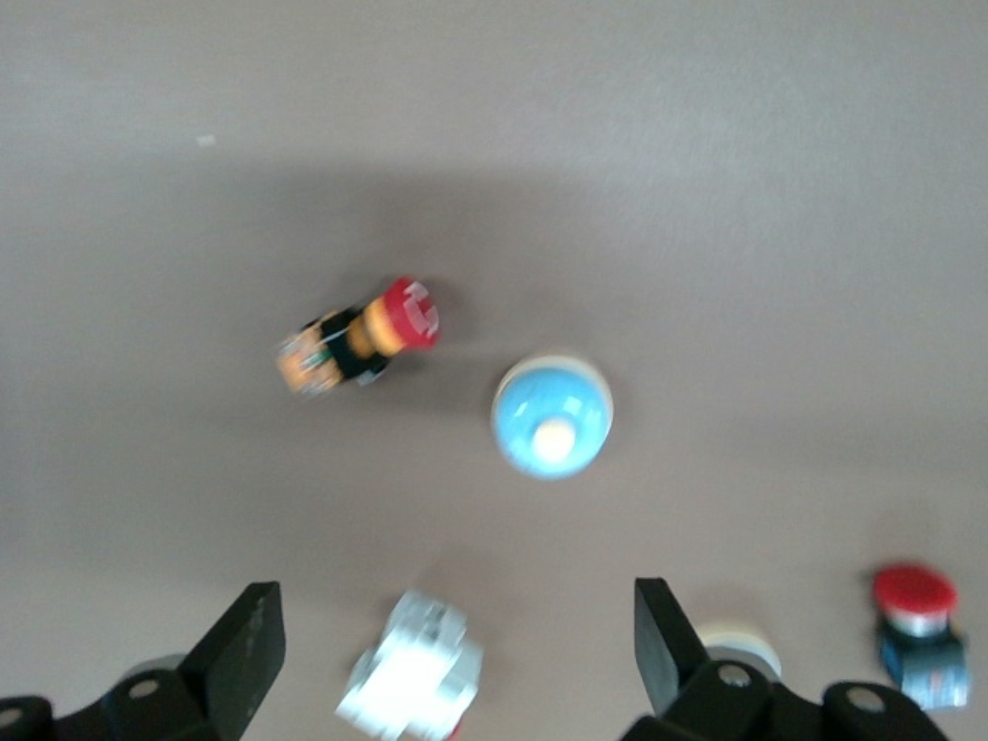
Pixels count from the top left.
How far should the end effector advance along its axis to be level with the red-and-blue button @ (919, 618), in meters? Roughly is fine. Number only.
0.14
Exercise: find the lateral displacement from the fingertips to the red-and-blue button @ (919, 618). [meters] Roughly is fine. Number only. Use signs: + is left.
-0.24
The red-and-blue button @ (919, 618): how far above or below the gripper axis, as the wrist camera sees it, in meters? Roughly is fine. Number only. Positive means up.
-0.09
